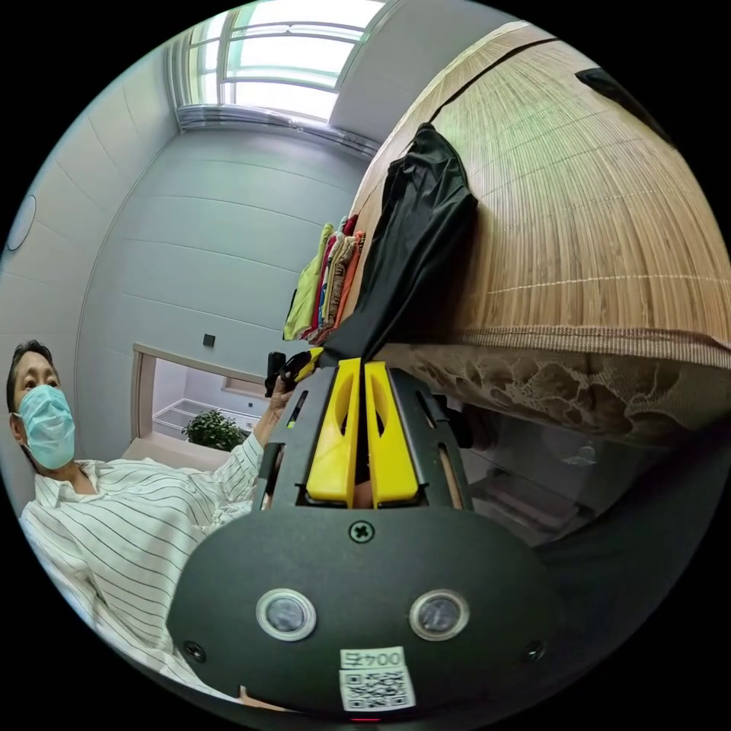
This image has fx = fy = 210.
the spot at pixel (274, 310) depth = 1.69 m
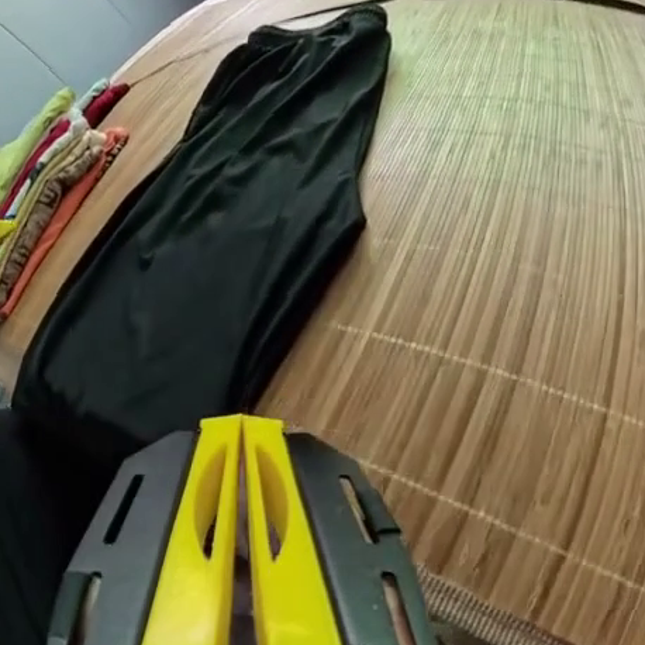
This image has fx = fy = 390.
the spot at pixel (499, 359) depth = 0.20 m
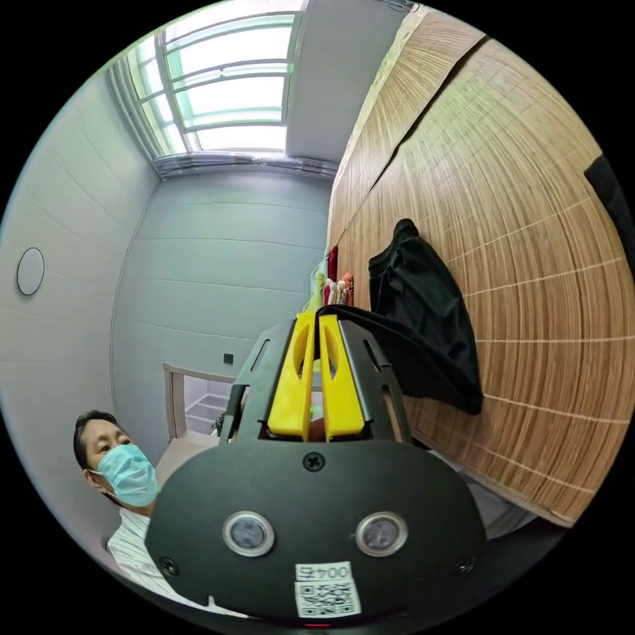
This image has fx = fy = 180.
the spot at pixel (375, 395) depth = 0.07 m
